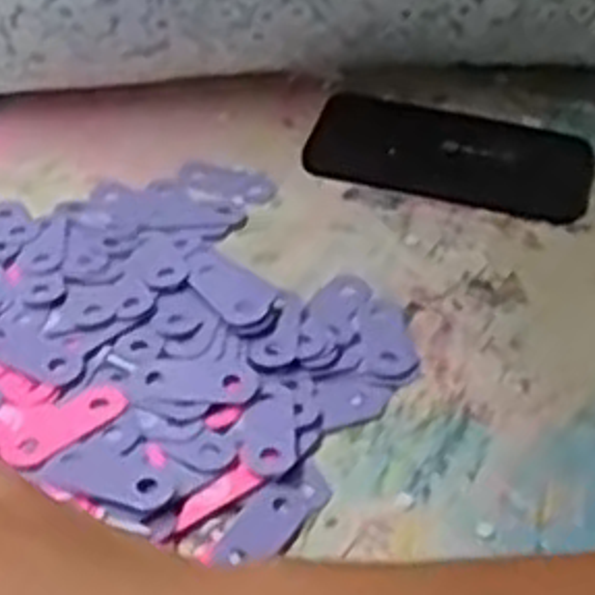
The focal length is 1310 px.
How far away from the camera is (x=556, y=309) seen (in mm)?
676

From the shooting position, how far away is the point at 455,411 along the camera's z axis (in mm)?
622

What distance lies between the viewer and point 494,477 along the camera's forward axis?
23.55 inches

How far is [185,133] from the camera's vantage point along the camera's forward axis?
791 mm

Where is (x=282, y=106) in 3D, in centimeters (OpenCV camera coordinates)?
(-0.9, -11.8, 81.2)

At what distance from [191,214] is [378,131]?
0.432 feet

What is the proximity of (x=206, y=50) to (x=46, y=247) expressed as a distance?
147 mm

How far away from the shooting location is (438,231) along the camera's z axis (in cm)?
72.7

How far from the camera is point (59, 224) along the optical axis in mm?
712

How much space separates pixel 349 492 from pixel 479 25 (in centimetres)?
29.9

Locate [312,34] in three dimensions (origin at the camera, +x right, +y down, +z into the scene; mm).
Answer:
(8, -150, 746)

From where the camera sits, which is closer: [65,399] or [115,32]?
[65,399]

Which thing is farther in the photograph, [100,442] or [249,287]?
[249,287]

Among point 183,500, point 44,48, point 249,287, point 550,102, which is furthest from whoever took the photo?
point 550,102

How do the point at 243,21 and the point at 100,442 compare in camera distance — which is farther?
the point at 243,21

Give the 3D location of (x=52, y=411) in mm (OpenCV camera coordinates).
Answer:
(-111, 52, 602)

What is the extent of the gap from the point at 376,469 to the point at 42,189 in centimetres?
27.8

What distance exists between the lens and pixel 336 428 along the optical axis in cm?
61.9

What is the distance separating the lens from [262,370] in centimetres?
62.9

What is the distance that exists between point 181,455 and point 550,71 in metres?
0.371

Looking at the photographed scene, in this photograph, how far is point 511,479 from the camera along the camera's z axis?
596 mm

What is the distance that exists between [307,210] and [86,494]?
238mm

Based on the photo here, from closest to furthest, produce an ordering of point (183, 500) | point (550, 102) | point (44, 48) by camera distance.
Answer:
point (183, 500), point (44, 48), point (550, 102)
